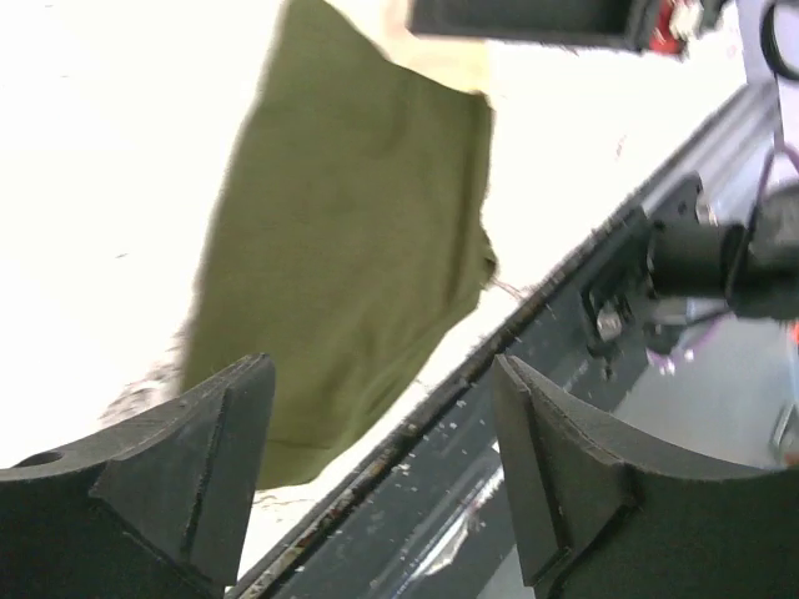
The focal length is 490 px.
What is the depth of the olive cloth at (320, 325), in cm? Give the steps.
True size: about 21.9 cm
Edges: (261, 487), (415, 73)
Size in the image = sqrt((415 - 261)^2 + (487 - 73)^2) = 442 px
Depth = focal length * true size / size in the image = 490 * 21.9 / 442 = 24.3 cm
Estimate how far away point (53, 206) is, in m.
0.169
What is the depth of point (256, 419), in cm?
13.0
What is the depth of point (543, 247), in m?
0.336
